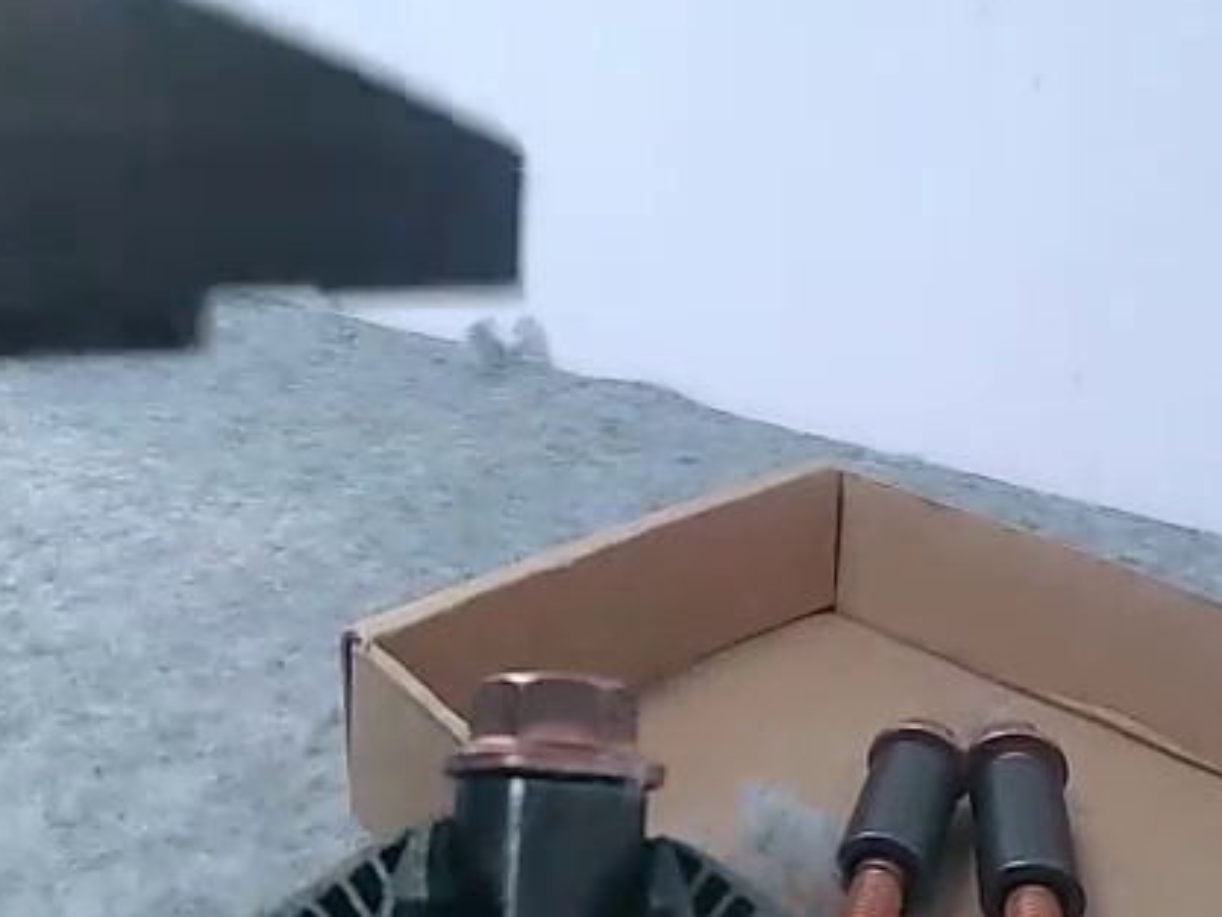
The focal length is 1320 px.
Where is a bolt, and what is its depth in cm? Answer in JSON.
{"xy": [1035, 900], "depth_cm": 22.9}
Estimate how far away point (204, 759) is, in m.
0.273
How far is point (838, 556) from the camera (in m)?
0.332
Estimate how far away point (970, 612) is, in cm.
31.6
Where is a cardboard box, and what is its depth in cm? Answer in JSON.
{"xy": [812, 606], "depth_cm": 32.9}
